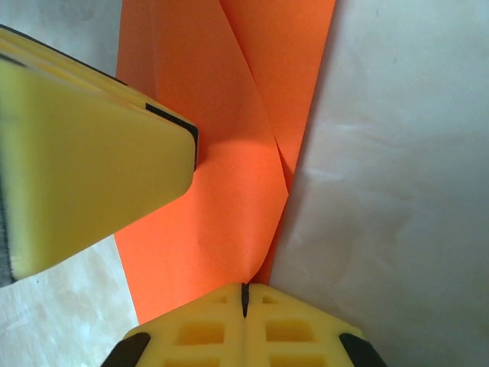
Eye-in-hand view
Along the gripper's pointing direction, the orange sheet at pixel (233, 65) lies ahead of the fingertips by 2.7 cm.
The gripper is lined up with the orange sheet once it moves 0.4 cm to the left and 6.6 cm up.
